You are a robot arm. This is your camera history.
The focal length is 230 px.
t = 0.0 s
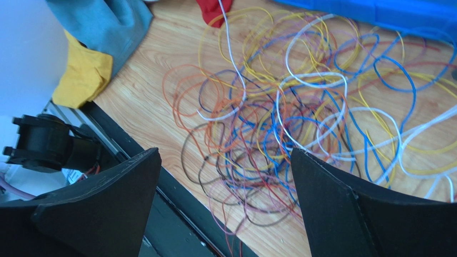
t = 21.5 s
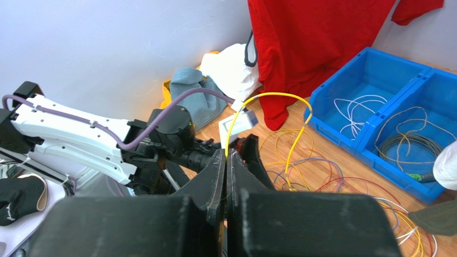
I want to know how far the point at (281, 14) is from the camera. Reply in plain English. The depth is 48.3 cm.
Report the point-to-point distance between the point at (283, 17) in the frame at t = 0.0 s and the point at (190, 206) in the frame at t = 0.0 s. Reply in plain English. 34.1 cm
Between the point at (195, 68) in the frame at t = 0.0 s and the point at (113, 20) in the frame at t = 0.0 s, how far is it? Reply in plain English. About 21.7 cm, straight-line.
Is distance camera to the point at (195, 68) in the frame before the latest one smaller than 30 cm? no
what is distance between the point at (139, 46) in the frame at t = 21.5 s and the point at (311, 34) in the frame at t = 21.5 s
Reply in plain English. Best guess: 50.3 cm.
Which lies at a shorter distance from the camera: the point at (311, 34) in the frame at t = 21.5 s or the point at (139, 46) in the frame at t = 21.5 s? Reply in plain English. The point at (311, 34) in the frame at t = 21.5 s is nearer the lens.
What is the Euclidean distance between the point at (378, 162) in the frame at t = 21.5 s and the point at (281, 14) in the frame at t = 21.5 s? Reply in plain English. It's about 36.9 cm.
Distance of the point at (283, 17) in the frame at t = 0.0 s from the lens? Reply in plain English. It's about 37.6 cm away.
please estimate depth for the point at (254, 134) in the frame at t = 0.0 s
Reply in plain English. It's 33.5 cm away.
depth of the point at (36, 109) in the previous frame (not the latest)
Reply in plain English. The depth is 63.1 cm.
